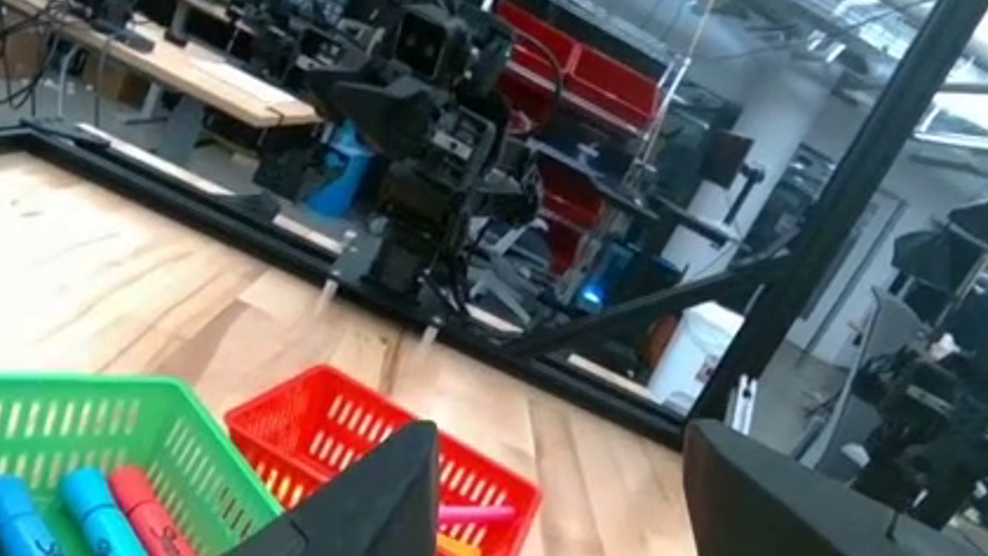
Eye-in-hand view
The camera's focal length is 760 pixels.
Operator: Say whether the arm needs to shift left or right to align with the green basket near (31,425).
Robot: left
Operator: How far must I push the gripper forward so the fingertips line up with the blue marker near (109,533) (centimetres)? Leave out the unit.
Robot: 16.2
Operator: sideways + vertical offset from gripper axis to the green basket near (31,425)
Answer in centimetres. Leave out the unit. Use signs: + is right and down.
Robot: (-20.6, 9.1)
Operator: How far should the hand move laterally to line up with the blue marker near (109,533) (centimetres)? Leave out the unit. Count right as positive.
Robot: -16.8
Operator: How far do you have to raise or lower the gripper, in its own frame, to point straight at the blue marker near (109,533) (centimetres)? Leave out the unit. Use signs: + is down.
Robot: 12.7
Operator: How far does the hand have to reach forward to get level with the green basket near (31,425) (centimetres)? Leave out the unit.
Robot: 18.5
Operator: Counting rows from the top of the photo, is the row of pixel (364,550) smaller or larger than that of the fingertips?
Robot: larger
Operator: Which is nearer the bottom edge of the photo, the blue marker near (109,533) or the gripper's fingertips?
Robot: the blue marker near (109,533)
